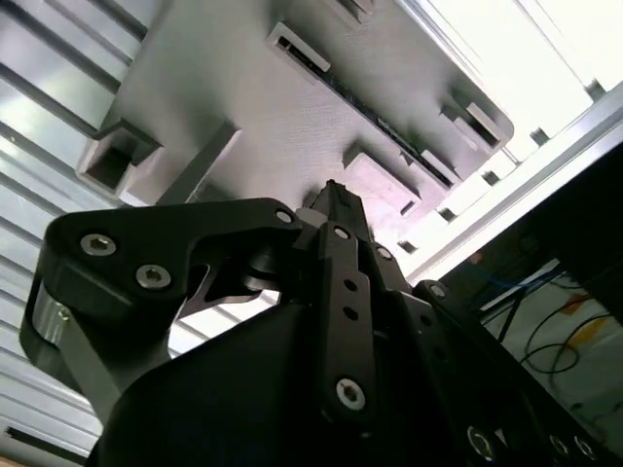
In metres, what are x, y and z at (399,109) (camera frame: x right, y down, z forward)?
(0.056, -0.076, 0.244)

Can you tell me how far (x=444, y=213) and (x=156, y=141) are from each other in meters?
0.21

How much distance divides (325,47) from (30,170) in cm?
23.3

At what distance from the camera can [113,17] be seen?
0.23 metres

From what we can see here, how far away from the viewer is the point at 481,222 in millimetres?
292

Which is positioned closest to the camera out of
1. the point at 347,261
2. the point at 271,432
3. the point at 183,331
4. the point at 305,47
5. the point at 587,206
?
the point at 271,432

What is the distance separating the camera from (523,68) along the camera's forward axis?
0.766ft

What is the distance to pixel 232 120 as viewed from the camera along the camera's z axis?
251 mm

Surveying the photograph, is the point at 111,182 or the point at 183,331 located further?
the point at 183,331

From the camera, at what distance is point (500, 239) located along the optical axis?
4.035 feet

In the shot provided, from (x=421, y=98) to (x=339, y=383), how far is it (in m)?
0.21

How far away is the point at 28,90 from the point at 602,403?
2.05m

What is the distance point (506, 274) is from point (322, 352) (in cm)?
140.3

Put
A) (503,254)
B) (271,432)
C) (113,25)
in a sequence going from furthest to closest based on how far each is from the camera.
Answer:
(503,254)
(113,25)
(271,432)

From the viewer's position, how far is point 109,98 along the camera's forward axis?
0.832 ft

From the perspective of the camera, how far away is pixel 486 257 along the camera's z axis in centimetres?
126.7

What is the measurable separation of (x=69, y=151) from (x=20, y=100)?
0.04 m

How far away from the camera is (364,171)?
0.838 ft

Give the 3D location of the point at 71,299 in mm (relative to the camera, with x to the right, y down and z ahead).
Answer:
(-45, 13, 73)

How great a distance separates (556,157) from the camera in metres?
0.26

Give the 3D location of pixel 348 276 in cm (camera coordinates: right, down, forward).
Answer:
(1.0, 1.2, 9.9)

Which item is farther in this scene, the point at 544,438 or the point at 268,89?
the point at 268,89

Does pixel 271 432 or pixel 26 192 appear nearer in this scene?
pixel 271 432
